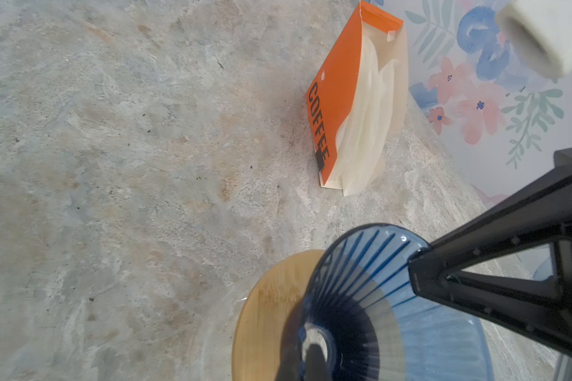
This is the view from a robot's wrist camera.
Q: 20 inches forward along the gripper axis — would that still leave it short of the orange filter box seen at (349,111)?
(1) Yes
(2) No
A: (2)
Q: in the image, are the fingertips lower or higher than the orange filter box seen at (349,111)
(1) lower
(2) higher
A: (1)
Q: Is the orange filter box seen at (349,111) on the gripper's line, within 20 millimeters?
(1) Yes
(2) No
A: (2)
